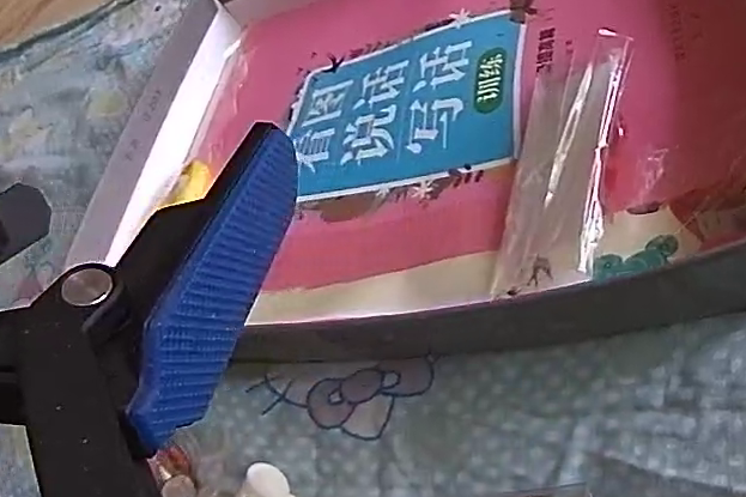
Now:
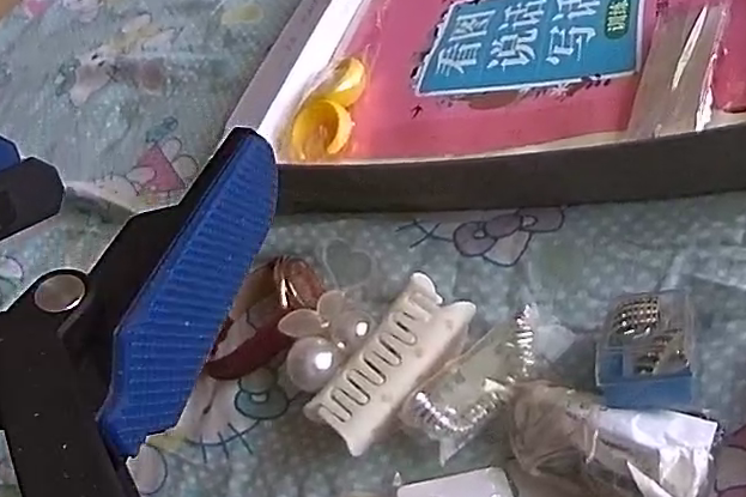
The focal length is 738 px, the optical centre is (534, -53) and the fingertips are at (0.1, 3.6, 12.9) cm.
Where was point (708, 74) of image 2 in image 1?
[595, 169]
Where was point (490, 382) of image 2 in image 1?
out of view
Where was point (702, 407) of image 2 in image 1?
out of view
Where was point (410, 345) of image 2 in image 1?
out of view
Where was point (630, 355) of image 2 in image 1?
out of view
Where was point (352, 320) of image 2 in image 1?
out of view
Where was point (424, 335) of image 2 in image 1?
out of view
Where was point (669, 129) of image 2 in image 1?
[550, 256]
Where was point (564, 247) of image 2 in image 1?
[435, 415]
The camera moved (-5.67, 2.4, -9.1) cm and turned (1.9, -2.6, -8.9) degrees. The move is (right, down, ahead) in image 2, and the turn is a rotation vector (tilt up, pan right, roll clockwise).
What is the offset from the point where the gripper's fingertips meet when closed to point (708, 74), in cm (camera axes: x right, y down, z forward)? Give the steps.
In image 1: (595, 169)
Lens distortion: small
Corrected for the turn = (595, 169) rotated by (-1.9, 2.6, 8.9) degrees = (592, 206)
Disparity in y = 206 - 74 = 132 px
Pixels from centre = 206 - (-53) = 259 px
Depth = (focal length · move down - pixels from centre · move ahead) / disparity = (738 · 2.4 - 259 · (-9.1)) / 132 = (1771.2 - (-2356.9)) / 132 = 4128.1 / 132 = 31.3 cm
Right of the camera ≈ 7.6 cm
Down from the camera ≈ 5.6 cm
Offset = (right, down, depth) - fingertips = (7.6, 5.6, 31.3) - (0.1, 3.6, 12.9) = (7.5, 2.0, 18.4) cm
Between the fingers? no
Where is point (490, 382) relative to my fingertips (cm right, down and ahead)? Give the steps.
In image 1: out of view, so can't triangulate
Estimated depth ≈ 22.7 cm
Right of the camera ≈ -1.6 cm
Down from the camera ≈ 15.3 cm
Offset = (right, down, depth) - fingertips = (-1.6, 15.3, 22.7) - (0.1, 3.6, 12.9) = (-1.7, 11.7, 9.8) cm
Between the fingers? no
